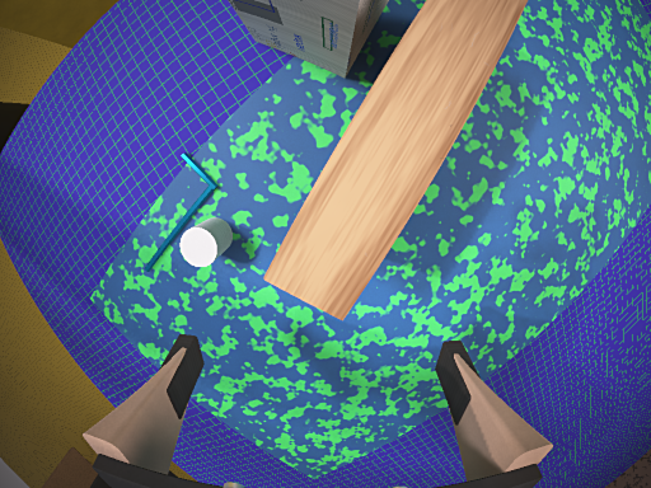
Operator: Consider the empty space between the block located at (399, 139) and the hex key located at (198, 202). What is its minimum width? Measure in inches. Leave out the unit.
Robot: 2
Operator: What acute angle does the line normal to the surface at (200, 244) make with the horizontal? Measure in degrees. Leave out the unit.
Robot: 90
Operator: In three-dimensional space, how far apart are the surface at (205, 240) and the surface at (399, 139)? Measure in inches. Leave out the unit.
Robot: 4
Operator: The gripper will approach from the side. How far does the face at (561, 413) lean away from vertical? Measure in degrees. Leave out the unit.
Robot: 90
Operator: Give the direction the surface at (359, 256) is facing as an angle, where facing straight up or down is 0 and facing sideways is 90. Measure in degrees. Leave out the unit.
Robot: 0
